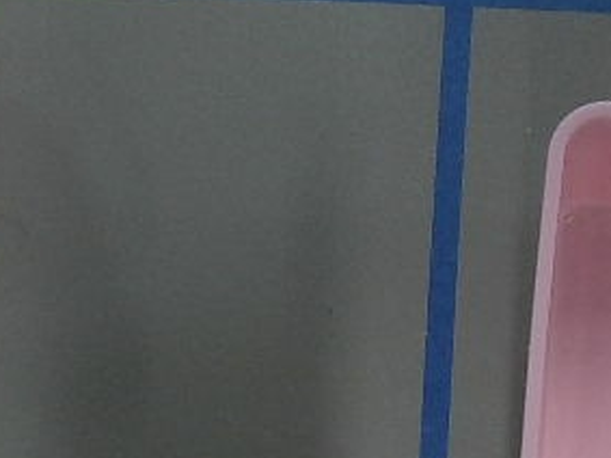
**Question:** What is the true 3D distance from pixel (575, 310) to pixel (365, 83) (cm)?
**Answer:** about 11.2 cm

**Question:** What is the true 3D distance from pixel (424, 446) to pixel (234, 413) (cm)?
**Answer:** about 7.0 cm

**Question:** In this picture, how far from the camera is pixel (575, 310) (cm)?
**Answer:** about 34.6 cm

